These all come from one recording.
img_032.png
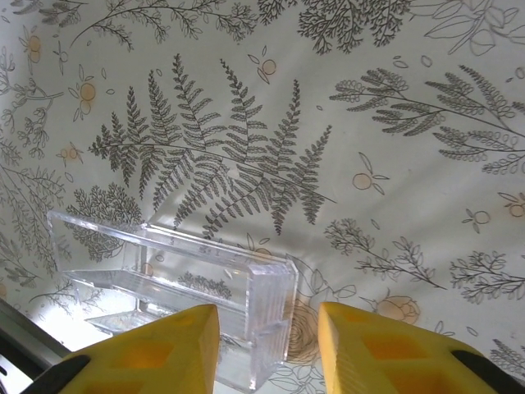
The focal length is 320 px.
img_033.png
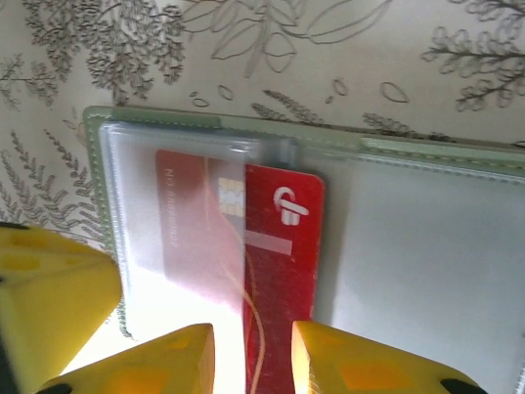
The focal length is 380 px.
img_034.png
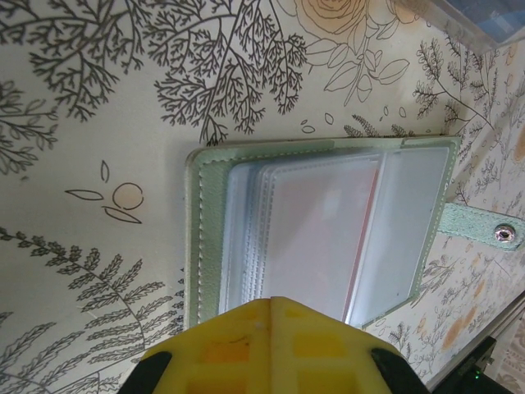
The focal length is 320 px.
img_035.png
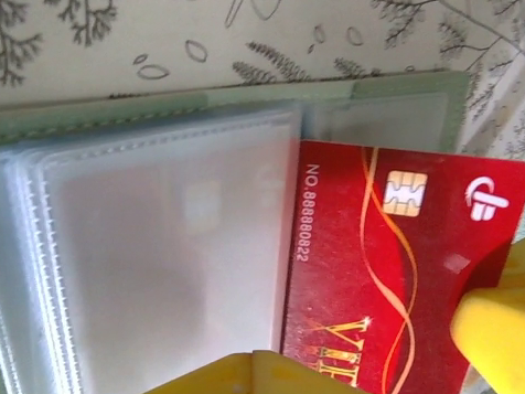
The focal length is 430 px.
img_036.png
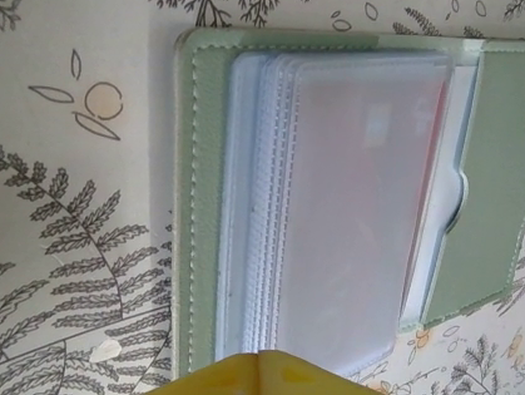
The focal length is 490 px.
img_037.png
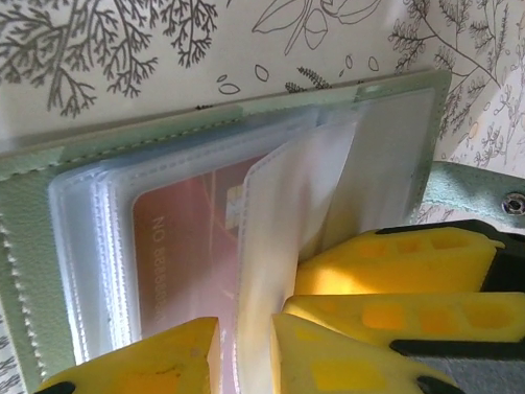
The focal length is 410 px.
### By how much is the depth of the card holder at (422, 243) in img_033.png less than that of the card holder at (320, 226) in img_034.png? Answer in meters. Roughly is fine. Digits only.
0.02

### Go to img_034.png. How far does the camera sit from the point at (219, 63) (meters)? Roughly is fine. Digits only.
0.08

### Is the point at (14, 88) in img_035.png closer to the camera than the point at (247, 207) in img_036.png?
Yep.

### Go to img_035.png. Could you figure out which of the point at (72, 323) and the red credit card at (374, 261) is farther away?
red credit card at (374, 261)

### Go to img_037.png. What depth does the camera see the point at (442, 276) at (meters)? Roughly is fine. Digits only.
0.13

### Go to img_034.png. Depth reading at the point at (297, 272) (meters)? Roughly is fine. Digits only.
0.11

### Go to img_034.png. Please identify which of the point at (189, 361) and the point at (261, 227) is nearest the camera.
point at (189, 361)

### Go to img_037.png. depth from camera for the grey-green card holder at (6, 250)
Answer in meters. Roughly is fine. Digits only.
0.07

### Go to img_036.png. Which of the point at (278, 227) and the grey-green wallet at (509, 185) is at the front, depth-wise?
point at (278, 227)

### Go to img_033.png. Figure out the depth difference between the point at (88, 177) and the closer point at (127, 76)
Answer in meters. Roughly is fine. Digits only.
0.03

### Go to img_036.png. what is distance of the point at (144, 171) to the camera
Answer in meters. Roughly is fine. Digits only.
0.10

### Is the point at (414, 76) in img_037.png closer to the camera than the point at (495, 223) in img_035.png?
Nope.

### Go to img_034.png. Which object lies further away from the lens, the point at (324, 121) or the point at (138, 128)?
point at (324, 121)

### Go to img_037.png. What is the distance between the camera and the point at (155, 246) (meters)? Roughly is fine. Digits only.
0.09

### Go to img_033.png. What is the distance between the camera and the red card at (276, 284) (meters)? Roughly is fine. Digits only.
0.11

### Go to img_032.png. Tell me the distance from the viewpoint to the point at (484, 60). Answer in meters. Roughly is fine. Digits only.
0.13

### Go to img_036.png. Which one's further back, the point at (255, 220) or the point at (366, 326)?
point at (366, 326)

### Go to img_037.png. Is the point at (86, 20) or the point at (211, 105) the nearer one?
point at (86, 20)

